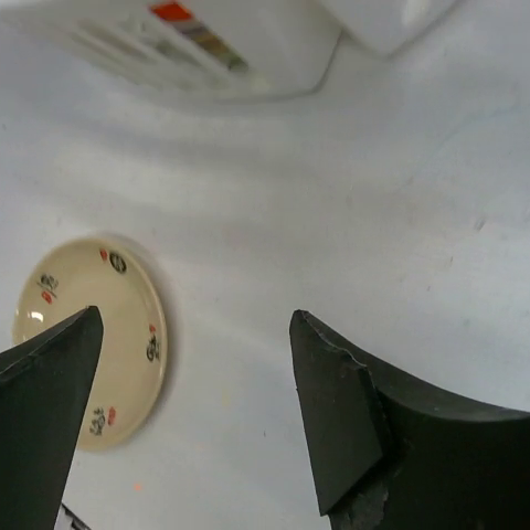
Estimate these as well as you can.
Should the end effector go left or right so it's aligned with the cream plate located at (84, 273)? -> left
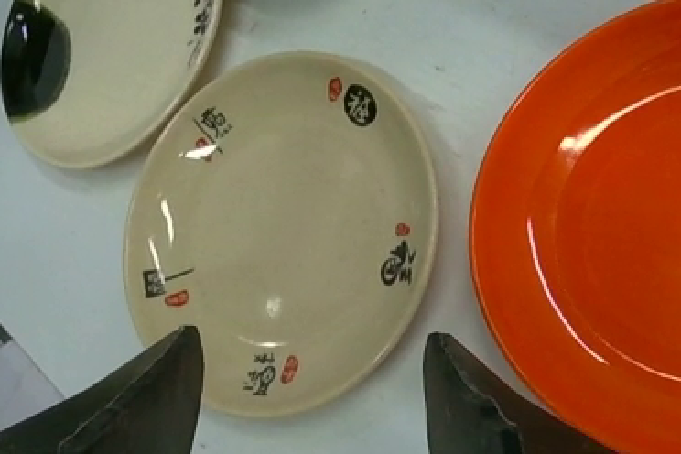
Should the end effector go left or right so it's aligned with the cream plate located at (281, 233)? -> left
